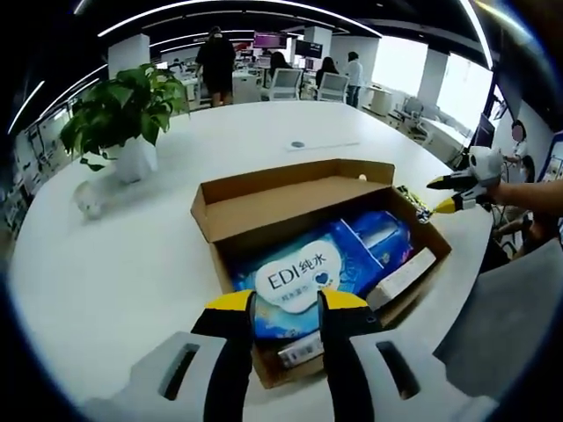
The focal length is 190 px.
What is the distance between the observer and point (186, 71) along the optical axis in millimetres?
3592

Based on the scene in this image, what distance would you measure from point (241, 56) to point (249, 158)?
7298 millimetres

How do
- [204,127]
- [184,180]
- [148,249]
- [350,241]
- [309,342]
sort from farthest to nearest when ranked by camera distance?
1. [204,127]
2. [184,180]
3. [148,249]
4. [350,241]
5. [309,342]

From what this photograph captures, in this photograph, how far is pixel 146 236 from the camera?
273 mm

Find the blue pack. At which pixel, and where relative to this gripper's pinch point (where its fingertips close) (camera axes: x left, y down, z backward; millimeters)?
[303,280], offset (-22, 33, -88)

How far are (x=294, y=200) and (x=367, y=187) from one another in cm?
12.6

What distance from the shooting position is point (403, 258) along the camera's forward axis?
0.778 feet

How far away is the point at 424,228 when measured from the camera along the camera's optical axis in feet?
0.770

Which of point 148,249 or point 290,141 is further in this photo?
point 290,141

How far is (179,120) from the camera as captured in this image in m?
0.718

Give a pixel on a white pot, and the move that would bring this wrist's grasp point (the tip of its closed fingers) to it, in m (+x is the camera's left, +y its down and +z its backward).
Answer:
[135,160], offset (0.382, -0.176, -0.218)

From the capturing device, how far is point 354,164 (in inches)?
14.39

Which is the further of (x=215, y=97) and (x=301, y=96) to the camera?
(x=301, y=96)

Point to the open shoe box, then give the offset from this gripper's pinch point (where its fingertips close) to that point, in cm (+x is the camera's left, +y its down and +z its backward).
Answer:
(230, 204), offset (9.3, -6.0, -17.5)

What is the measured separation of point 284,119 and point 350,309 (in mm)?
768

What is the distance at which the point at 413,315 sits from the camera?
21.1 cm

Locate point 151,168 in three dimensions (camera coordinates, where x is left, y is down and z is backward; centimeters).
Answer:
(37.7, -11.5, -40.7)

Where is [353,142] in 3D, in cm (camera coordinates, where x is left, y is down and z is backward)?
(-23.3, -23.9, -60.7)

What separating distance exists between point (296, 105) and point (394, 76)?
16.784 feet

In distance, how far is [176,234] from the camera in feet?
0.941
